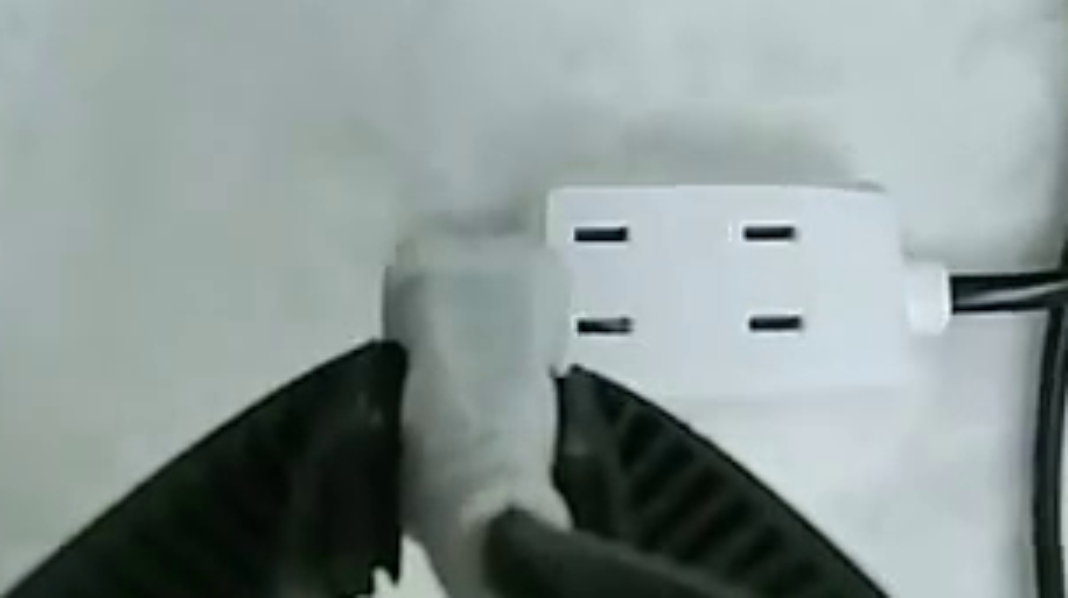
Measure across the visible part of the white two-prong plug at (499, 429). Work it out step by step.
Physical span: about 1.2 cm
Opposite edges: (403, 431), (553, 428)
Span in pixels = sqrt((553 - 403)^2 + (431 - 428)^2) = 150 px
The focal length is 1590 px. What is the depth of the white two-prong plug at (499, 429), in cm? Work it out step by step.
Depth = focal length * physical span / span in pixels = 1590 * 1.2 / 150 = 12.7 cm
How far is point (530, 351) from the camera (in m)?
0.128
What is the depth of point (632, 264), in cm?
20.6
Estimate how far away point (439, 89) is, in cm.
23.5
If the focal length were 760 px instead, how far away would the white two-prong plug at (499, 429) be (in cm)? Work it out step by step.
Depth = focal length * physical span / span in pixels = 760 * 1.2 / 150 = 6.1 cm
